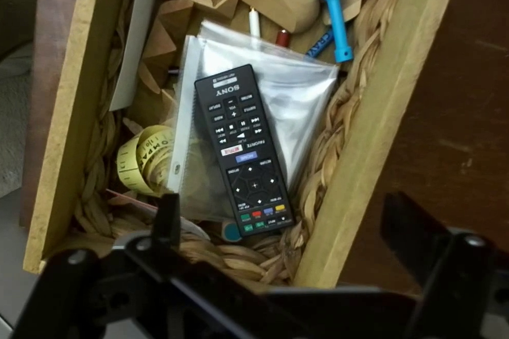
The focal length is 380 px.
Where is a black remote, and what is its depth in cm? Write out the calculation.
Pixel: (245, 149)
Opposite edges: (221, 73), (270, 230)
Size in pixels = sqrt((270 - 221)**2 + (230 - 73)**2) = 164 px
True size ~ 12.7 cm
Depth = focal length * true size / size in pixels = 380 * 12.7 / 164 = 29.4 cm
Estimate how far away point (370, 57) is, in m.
0.259
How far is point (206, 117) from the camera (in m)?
0.283
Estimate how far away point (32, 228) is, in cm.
23.1
